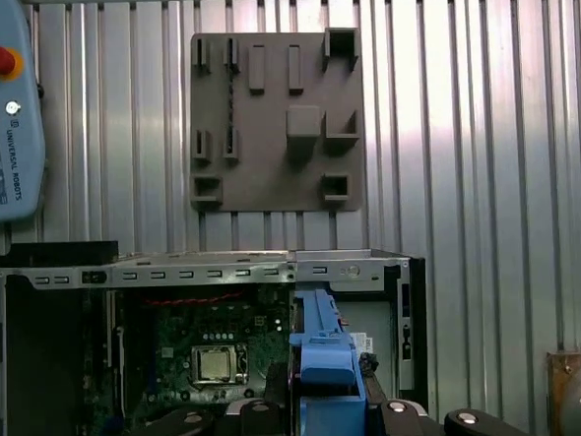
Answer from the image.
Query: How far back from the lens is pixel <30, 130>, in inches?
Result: 17.3 inches
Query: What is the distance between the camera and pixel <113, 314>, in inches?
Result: 17.6 inches
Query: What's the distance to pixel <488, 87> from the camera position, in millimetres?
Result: 481 millimetres
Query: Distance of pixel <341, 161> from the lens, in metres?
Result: 0.473 metres
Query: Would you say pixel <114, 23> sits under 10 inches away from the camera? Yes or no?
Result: no
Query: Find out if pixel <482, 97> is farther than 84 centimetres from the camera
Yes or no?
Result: no
